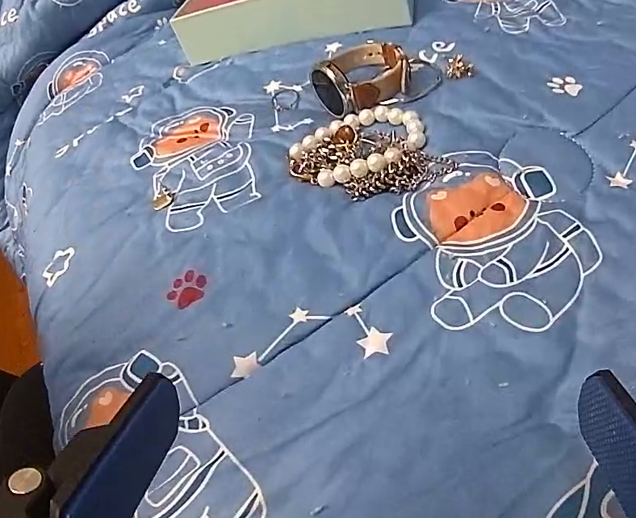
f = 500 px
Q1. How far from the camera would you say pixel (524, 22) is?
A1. I'd estimate 12.1 in.

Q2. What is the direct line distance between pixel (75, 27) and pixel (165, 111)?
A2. My estimate is 10.4 in.

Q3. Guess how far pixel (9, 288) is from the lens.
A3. Maybe 51.3 in.

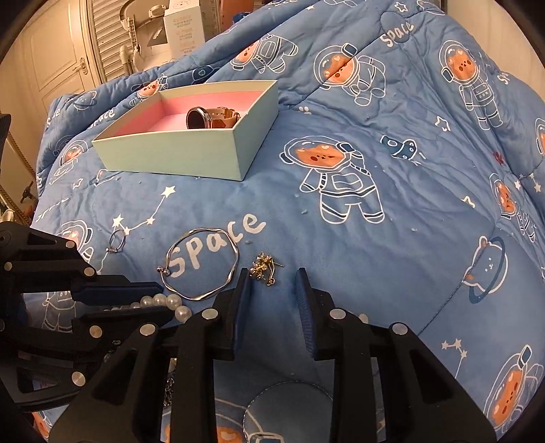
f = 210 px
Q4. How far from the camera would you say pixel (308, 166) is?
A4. I'd estimate 7.0 in.

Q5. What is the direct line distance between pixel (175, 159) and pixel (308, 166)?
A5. My estimate is 4.7 in.

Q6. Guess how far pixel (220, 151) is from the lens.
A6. Maybe 6.0 in.

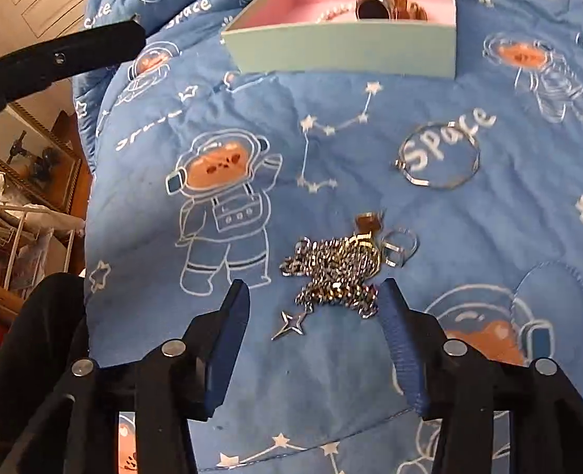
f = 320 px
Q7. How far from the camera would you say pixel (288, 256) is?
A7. I'd estimate 6.8 in.

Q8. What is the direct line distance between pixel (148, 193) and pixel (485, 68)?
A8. My estimate is 11.0 in.

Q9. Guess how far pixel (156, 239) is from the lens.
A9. Maybe 8.1 in.

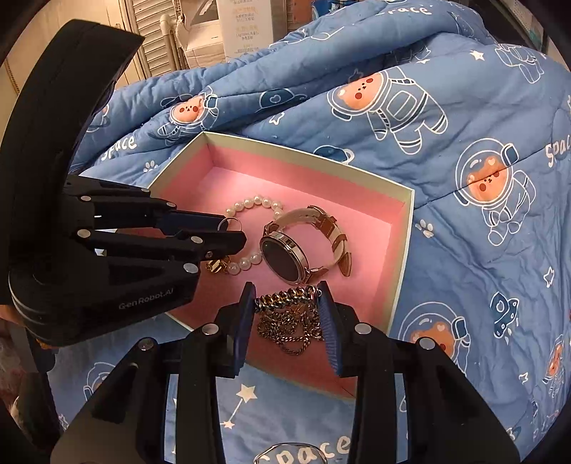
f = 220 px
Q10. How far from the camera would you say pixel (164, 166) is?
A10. I'd estimate 9.0 in.

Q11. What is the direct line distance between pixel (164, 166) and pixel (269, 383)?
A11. My estimate is 9.9 in.

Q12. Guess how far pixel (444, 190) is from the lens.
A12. Maybe 6.5 in.

